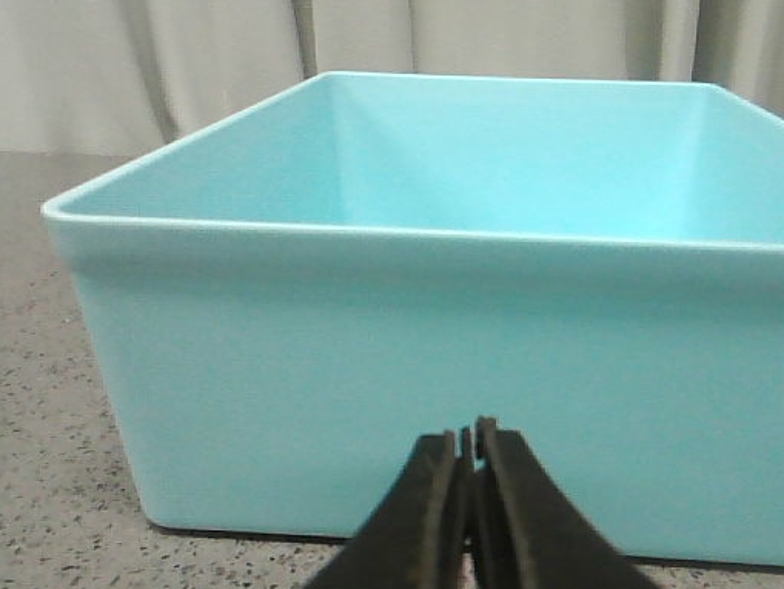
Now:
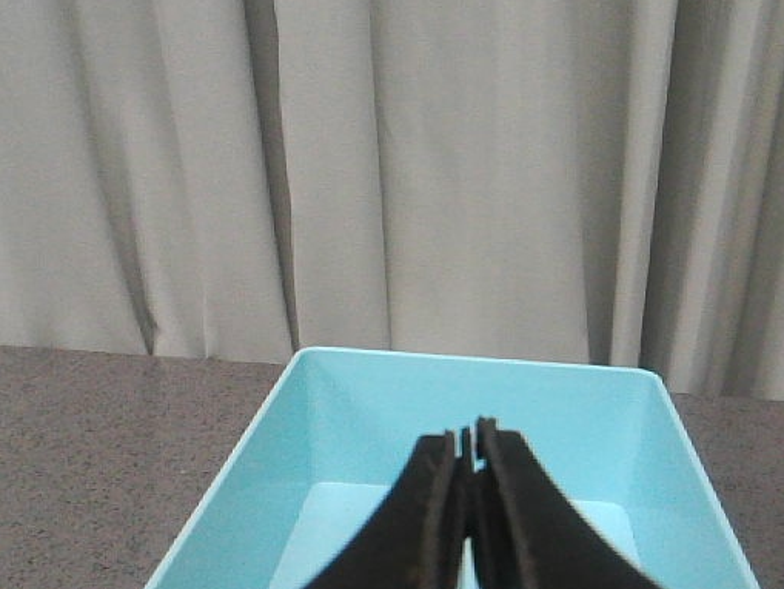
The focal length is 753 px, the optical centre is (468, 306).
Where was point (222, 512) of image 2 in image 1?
[246, 155]
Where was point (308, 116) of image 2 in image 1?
out of view
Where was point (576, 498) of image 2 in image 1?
[627, 239]
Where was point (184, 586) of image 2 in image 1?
[206, 188]
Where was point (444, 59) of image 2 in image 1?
out of view
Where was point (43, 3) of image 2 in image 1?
out of view
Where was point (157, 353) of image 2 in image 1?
hidden
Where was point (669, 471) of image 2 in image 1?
[734, 150]
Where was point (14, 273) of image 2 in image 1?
[28, 74]
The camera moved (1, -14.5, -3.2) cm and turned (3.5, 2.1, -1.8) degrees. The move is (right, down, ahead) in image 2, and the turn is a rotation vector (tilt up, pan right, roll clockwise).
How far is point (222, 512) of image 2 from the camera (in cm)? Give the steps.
Same point in image 1: (246, 155)
Lens distortion: small
With the camera's turn undone = (246, 155) rotated by (-3.5, -2.1, 1.8) degrees = (222, 194)
Disparity in y = 194 - 512 = -318 px
Pixels from centre = 194 - 306 = -112 px
Depth = (focal length * move down - pixels from centre * move ahead) / disparity = (753 * (-14.5) - (-112) * (-3.2)) / (-318) = (-10918.5 - 358.4) / (-318) = -11276.9 / (-318) = 35.5 cm
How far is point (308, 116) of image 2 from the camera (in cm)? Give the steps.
Same point in image 1: out of view, so can't triangulate
Estimated depth ~ 62.0 cm
